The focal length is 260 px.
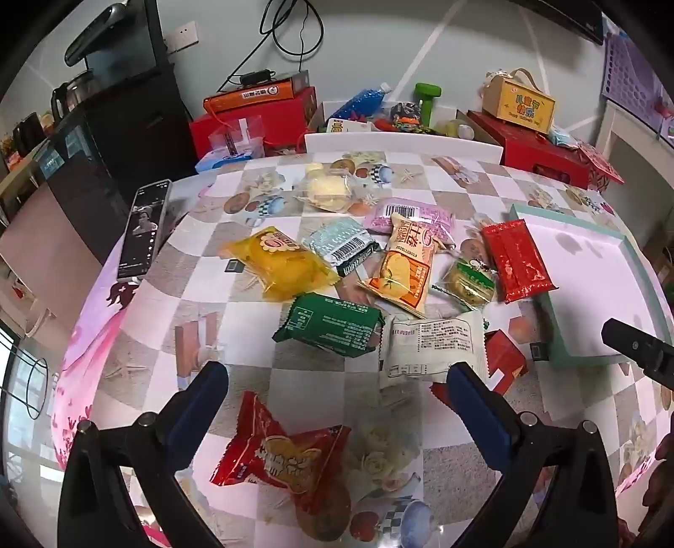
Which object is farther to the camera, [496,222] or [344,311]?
[496,222]

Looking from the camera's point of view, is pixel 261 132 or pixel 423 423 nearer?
pixel 423 423

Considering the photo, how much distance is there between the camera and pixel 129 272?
0.28 m

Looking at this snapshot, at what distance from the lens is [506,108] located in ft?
1.50

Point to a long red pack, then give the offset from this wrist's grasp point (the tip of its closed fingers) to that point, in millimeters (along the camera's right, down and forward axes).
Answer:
(516, 261), offset (192, -64, 95)

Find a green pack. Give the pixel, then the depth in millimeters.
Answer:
[331,326], 203 millimeters

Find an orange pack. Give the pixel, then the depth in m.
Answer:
(402,269), 0.224 m

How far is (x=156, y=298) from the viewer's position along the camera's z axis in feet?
0.77

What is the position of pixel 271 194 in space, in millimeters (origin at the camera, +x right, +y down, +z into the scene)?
(-96, -143, 363)

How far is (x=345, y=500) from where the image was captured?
0.14 meters

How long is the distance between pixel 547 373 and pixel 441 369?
0.13 m

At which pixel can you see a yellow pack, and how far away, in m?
(279,263), 0.219 m

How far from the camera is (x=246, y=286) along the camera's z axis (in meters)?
0.26

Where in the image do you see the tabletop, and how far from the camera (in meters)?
(252, 337), 0.228 meters

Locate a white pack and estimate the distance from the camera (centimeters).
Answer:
(434,344), 18.3 centimeters

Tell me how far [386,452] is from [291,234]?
25.3 cm

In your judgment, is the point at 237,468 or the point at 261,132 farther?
the point at 261,132

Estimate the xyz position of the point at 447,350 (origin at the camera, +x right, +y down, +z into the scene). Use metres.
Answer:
(0.082, 0.044, 0.175)

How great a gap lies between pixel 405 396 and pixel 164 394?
0.22 metres

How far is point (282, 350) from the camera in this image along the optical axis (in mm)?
219

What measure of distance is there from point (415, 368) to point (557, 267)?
0.845ft

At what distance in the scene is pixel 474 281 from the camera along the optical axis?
0.726 feet

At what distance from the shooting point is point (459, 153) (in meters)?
0.42
